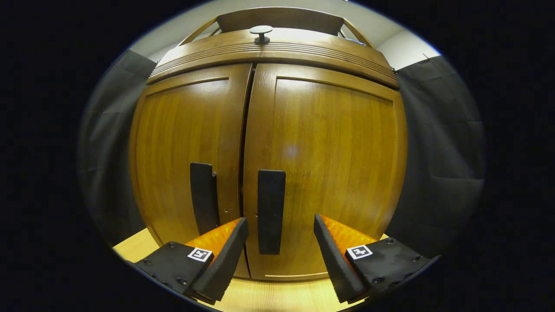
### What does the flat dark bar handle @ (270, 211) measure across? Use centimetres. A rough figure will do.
3 cm.

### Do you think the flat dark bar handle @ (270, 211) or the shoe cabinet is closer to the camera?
The flat dark bar handle.

